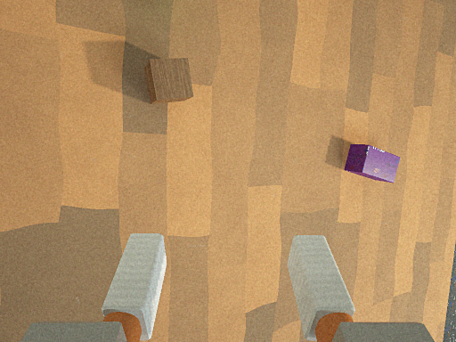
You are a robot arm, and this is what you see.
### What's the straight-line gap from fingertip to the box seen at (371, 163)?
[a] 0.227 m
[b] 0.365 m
b

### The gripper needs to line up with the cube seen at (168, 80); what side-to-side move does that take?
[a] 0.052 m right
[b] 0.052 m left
b

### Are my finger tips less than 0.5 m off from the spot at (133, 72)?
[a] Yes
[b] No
a

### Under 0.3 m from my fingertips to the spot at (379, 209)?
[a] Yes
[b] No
b

